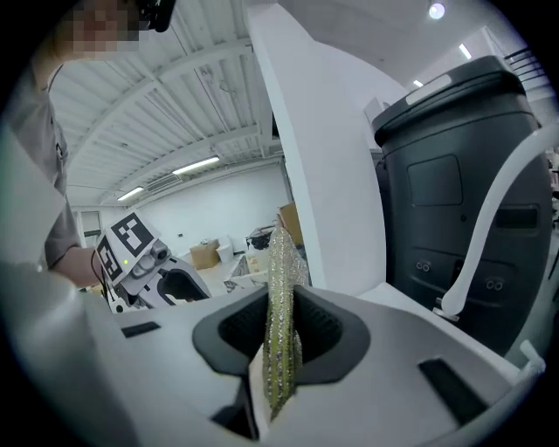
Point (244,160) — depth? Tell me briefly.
Roughly 366 centimetres.
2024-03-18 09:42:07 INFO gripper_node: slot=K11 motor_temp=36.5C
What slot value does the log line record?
The log line records the slot as K11.
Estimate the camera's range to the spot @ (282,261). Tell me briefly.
10 centimetres.
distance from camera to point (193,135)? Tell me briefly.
Around 199 centimetres.
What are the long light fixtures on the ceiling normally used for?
They are used to light up the room.
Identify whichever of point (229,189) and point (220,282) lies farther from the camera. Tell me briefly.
Probably point (229,189).
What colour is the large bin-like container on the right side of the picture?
It is black or very dark grey.
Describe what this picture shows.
A wide-angle view from a gripper shows a sparkly, greenish-gold item between its dark jaws, with a large dark container to the right, a person's arm and a device with a black-and-white marker to the left, and a white-walled workshop with boxes behind.
